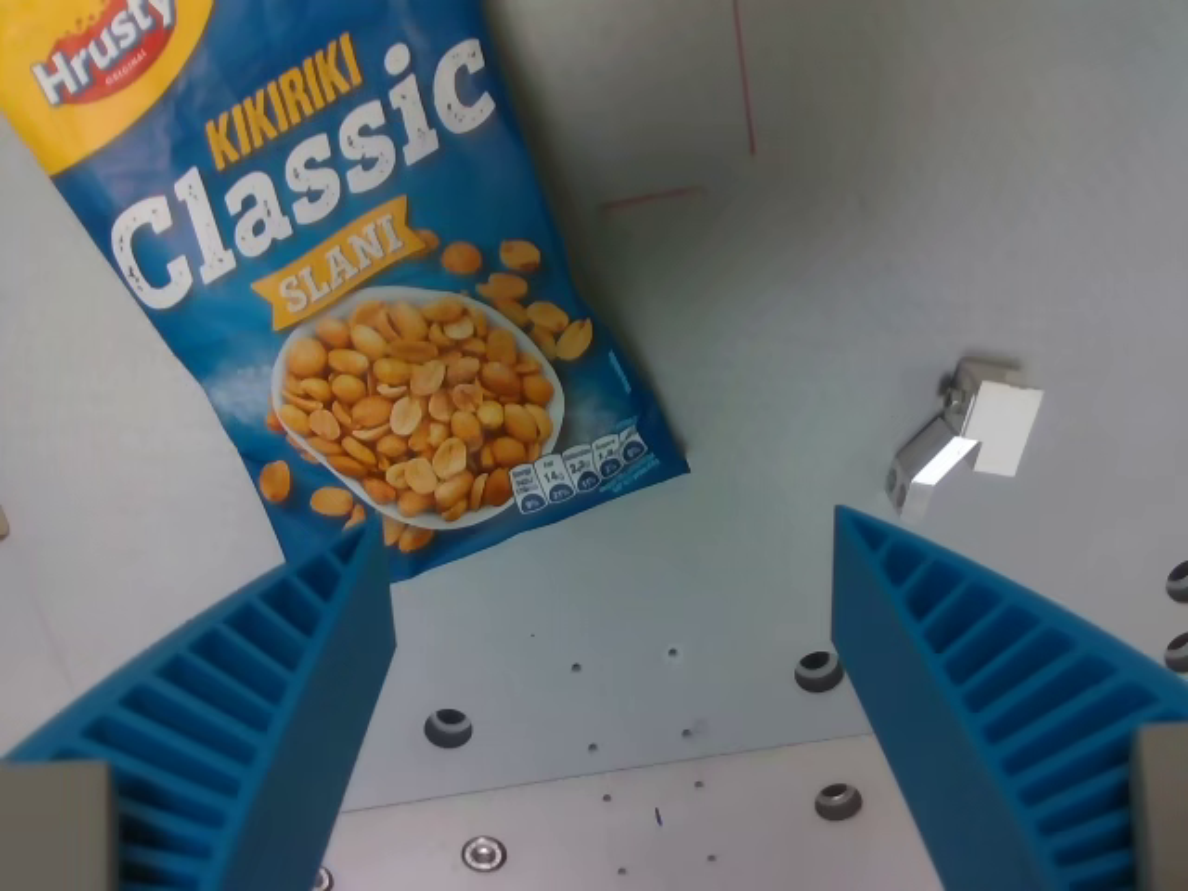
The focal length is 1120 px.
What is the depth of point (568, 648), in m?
0.34
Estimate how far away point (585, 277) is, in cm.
29.2
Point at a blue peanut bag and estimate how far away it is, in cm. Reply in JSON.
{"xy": [353, 279], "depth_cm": 27.5}
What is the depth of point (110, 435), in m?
0.31
